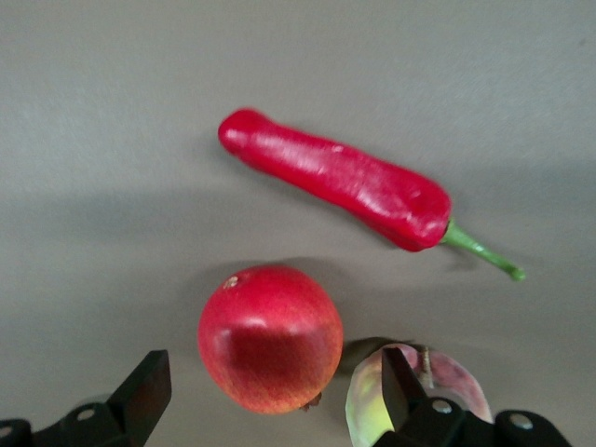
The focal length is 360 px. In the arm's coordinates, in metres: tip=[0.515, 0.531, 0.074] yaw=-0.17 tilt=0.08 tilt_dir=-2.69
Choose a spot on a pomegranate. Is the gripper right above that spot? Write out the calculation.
Pomegranate: at (269, 336)
Spot straight below the gripper: (277, 353)
Error right in the picture: about -0.003 m
Error up in the picture: about 0.008 m
Picture right, in the arm's axes = (cos(yaw), sin(yaw)) = (cos(-0.17), sin(-0.17)) = (0.986, -0.169)
Picture up, in the arm's axes = (-sin(yaw), cos(yaw)) = (0.169, 0.986)
Move = error right * picture right + error up * picture up = -0.003 * (0.986, -0.169) + 0.008 * (0.169, 0.986) = (-0.002, 0.008) m
Goal = tip + move = (0.515, 0.531) + (-0.002, 0.008) = (0.513, 0.539) m
Distance to move = sqrt((-0.002)^2 + 0.008^2) = 0.008 m
Lined up (within 0.02 m)? 0.008 < 0.02, so yes
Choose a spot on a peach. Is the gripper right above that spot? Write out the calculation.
Peach: at (367, 410)
Spot straight below the gripper: (277, 353)
Error right in the picture: about 0.045 m
Error up in the picture: about -0.042 m
Picture right, in the arm's axes = (cos(yaw), sin(yaw)) = (cos(-0.17), sin(-0.17)) = (0.986, -0.169)
Picture up, in the arm's axes = (-sin(yaw), cos(yaw)) = (0.169, 0.986)
Move = error right * picture right + error up * picture up = 0.045 * (0.986, -0.169) + (-0.042) * (0.169, 0.986) = (0.037, -0.049) m
Goal = tip + move = (0.515, 0.531) + (0.037, -0.049) = (0.552, 0.482) m
Distance to move = sqrt(0.037^2 + (-0.049)^2) = 0.061 m
Lined up (within 0.02 m)? 0.061 >= 0.02, so no
